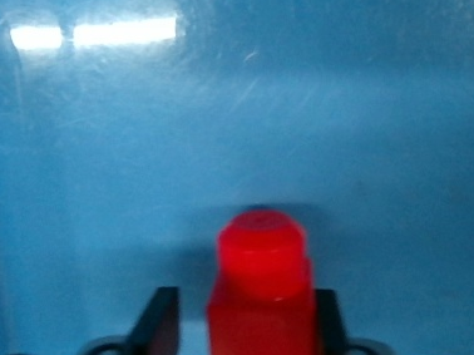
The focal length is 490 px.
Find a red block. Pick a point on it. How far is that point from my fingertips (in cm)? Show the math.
Where the fingertips would meet: pixel (244, 334), depth ≈ 16.4 cm
Red block: pixel (261, 309), depth ≈ 13.8 cm
Ahead = object depth − fingertip depth = 13.8 − 16.4 = -2.6 cm
Right of the fingertips ≈ 0.7 cm
Down from the fingertips ≈ -1.7 cm
Distance = √(ahead² + right² + down²) = √((-2.6)² + 0.7² + (-1.7)²) = 3.2 cm
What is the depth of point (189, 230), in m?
0.16
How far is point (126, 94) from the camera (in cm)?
15.2
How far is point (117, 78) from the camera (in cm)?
15.1
